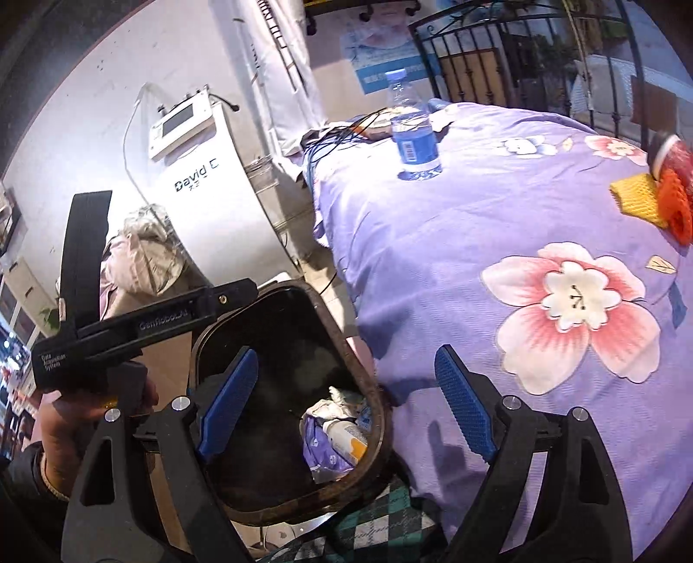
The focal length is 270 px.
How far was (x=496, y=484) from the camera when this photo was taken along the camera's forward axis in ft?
0.14

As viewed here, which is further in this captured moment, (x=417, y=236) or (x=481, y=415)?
(x=417, y=236)

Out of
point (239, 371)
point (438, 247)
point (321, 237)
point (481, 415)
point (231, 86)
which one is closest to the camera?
point (481, 415)

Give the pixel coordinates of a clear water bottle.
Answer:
(411, 134)

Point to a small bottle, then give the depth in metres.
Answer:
[346, 437], 0.389 metres

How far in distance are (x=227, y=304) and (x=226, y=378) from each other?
0.07 m

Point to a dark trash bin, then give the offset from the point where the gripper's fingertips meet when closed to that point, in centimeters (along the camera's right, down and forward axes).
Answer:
[203, 346], offset (-21.3, 6.1, 21.5)

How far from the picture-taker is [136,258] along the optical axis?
0.82 meters

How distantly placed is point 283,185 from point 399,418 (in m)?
1.38

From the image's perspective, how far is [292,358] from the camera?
45.4 centimetres

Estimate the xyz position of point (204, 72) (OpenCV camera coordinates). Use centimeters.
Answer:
(-71.7, -104.0, 87.6)

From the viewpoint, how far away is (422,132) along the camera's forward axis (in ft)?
1.16

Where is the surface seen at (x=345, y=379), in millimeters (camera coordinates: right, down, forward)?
(-5, 198, 510)

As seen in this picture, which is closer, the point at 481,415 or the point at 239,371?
the point at 481,415

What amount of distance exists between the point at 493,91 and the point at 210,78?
1.37 m

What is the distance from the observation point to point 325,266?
148.4 cm

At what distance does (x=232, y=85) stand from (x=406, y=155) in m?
1.18

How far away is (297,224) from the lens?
1.52 meters

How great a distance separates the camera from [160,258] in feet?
3.22

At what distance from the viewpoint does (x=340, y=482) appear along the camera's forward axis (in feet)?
0.52
